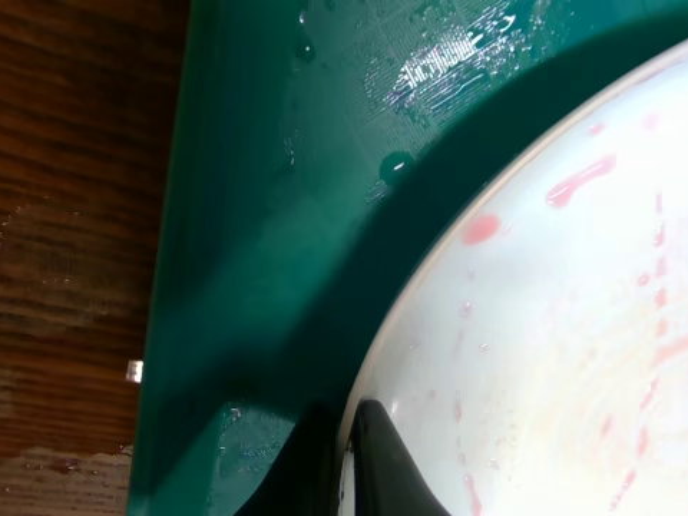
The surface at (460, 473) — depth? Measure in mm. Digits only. 110
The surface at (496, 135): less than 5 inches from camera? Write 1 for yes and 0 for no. 1
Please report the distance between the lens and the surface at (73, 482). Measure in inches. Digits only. 4
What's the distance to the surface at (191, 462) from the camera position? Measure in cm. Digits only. 10
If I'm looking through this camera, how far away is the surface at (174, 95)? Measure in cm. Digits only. 8
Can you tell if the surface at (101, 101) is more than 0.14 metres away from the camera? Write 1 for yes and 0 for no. 0
